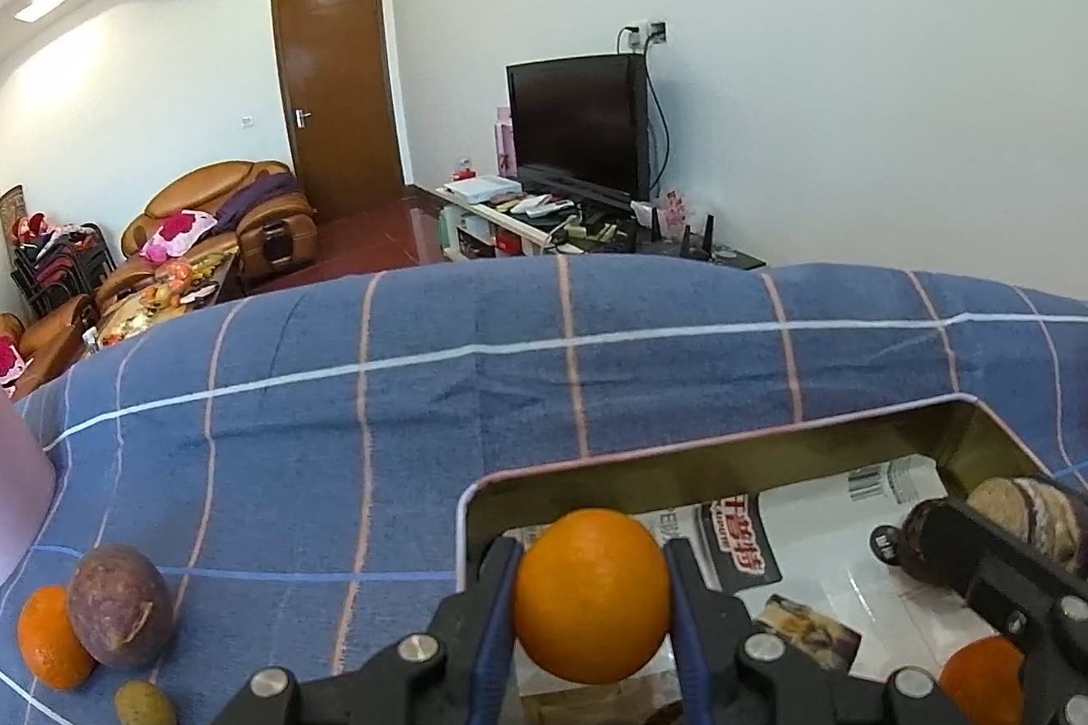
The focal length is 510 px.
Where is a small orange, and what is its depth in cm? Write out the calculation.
Location: (594, 581)
Opposite edges: (513, 596), (669, 596)
Size in the image = 669 - 513 = 156 px
Actual size ≈ 3.2 cm
Distance from the camera = focal length * actual size / size in the image = 510 * 3.2 / 156 = 10.5 cm
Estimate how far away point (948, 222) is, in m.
0.77
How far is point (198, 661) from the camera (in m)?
0.13
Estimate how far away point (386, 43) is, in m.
2.96
